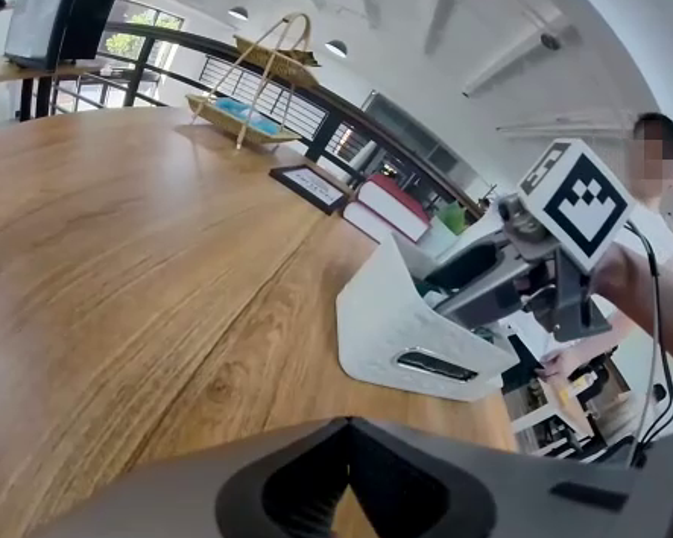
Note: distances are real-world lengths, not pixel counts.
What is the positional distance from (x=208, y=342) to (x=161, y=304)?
0.048 meters

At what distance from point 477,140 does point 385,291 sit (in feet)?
21.238

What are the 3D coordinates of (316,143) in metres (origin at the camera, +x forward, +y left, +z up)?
(0.960, 0.088, 0.547)

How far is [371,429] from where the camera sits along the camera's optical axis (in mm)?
84

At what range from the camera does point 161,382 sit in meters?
0.112

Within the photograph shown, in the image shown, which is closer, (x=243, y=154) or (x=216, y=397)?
(x=216, y=397)

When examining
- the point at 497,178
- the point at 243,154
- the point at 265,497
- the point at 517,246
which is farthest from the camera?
the point at 497,178

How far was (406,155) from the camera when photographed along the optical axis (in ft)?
2.880

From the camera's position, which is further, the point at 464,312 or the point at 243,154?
the point at 243,154

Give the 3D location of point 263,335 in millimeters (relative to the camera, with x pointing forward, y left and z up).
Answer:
(182, 62, -54)

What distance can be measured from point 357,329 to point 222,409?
0.127 metres

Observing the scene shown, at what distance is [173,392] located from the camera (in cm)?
11.2

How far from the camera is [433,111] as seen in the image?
4.744 meters

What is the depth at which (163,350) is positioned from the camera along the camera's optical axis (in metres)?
0.127

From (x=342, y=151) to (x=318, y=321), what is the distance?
537.5 cm

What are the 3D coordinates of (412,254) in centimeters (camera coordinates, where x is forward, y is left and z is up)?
(24.6, -8.3, 1.7)

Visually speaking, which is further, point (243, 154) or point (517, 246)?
point (243, 154)

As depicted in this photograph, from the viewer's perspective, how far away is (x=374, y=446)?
71mm

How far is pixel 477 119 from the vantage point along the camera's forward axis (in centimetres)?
448.4

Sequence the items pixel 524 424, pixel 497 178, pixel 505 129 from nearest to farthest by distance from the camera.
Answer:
pixel 524 424
pixel 505 129
pixel 497 178

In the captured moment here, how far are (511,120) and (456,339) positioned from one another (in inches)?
262.30

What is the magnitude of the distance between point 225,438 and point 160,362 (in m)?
0.065

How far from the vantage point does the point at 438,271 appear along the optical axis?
246 millimetres
